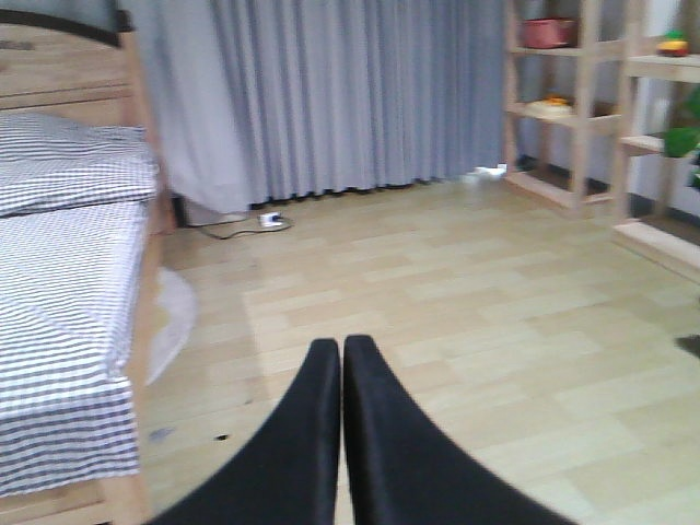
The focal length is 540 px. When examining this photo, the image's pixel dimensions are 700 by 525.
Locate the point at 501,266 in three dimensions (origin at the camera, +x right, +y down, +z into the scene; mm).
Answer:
(697, 119, 2339)

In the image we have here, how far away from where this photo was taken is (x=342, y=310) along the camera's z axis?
207.1 cm

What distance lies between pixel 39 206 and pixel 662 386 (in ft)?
6.58

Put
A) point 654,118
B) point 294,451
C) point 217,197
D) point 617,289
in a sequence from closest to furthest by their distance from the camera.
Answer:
point 294,451 < point 617,289 < point 654,118 < point 217,197

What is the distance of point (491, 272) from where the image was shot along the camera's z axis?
7.509ft

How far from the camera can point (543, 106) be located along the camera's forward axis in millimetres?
2917

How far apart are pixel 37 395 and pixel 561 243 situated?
7.299ft

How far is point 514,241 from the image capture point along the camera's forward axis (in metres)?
2.58

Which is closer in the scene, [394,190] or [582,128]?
[582,128]

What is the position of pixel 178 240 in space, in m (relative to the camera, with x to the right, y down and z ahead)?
(-0.838, 0.008, 2.843)

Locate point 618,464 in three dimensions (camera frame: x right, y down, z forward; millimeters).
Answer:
(669, 541, 1315)

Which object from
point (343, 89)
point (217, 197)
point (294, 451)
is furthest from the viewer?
point (343, 89)

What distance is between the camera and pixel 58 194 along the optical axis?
183.6 centimetres

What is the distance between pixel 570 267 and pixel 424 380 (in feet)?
3.28

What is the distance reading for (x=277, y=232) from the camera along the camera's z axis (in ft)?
9.40

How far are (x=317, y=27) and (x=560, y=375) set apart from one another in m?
2.24

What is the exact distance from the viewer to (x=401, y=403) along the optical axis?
0.291 ft

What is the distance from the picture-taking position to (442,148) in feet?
11.27

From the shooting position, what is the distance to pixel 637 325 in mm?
1864

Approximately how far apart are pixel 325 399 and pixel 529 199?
3.17 meters

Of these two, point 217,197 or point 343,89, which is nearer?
point 217,197

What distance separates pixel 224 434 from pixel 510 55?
2.56m

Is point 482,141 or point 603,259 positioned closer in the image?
point 603,259
